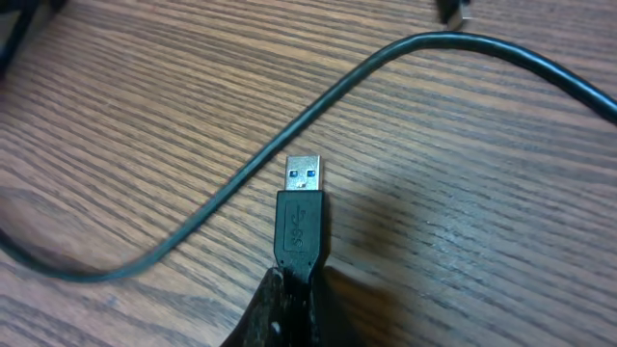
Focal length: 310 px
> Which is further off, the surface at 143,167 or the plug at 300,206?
the surface at 143,167
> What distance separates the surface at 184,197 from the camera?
119mm
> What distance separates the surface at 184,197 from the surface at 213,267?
29mm
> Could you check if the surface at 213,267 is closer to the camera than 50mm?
no
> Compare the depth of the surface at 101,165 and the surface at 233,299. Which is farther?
the surface at 101,165
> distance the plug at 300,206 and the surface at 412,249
38mm
